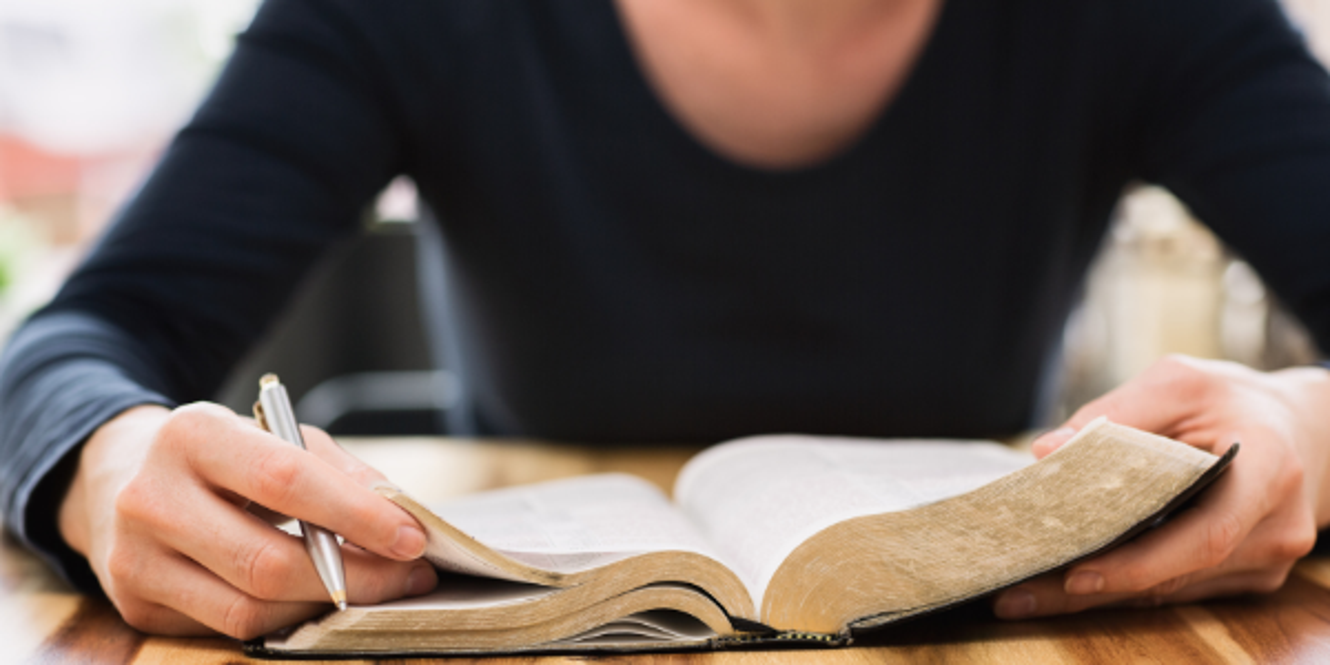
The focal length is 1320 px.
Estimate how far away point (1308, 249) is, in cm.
64.6
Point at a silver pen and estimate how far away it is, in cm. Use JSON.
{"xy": [311, 533], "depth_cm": 39.0}
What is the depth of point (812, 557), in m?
0.407
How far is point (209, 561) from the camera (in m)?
0.395
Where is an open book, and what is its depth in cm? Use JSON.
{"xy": [759, 546], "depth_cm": 43.4}
